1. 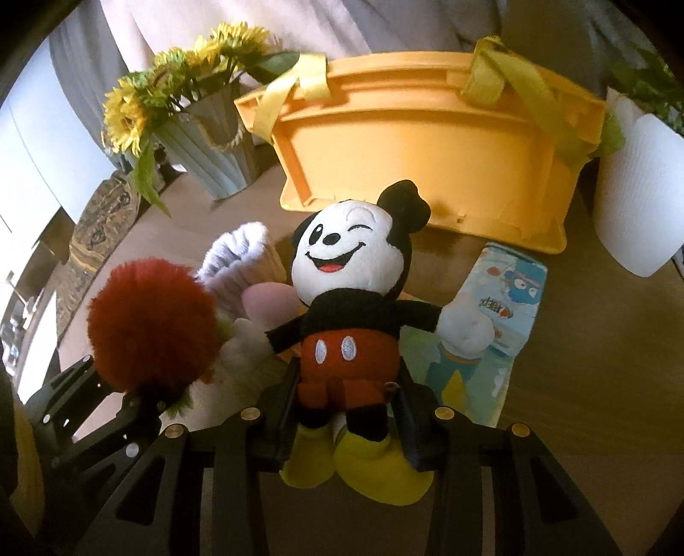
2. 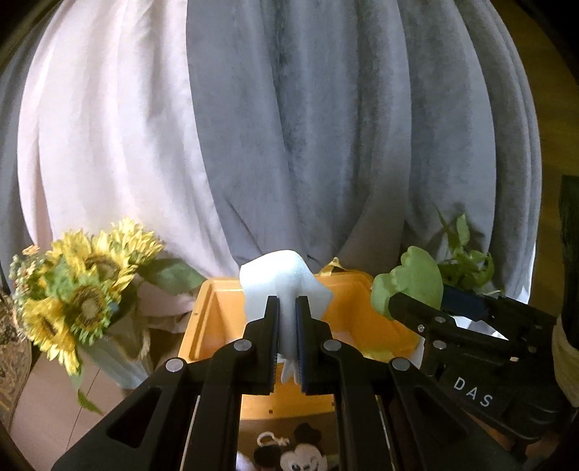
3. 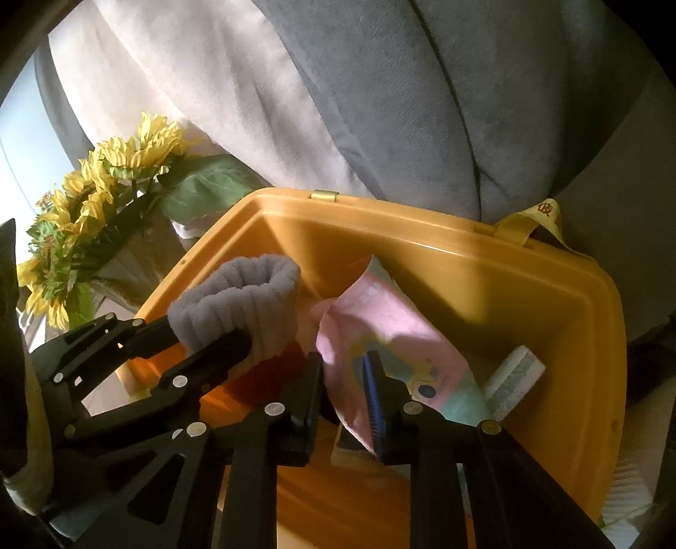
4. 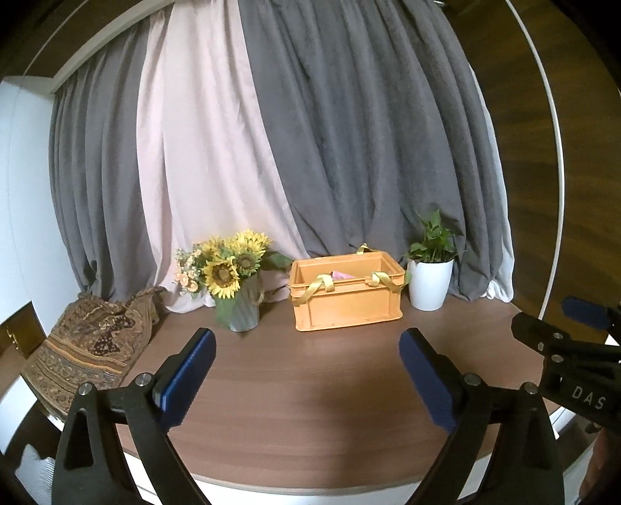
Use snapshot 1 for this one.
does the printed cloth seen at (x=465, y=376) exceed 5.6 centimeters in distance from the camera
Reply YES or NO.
YES

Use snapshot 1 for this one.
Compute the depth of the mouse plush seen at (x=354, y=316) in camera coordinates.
Around 9.5 centimeters

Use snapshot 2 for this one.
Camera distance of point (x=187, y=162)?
Around 32.6 centimeters

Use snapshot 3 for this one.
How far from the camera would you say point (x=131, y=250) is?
Around 19.4 centimeters

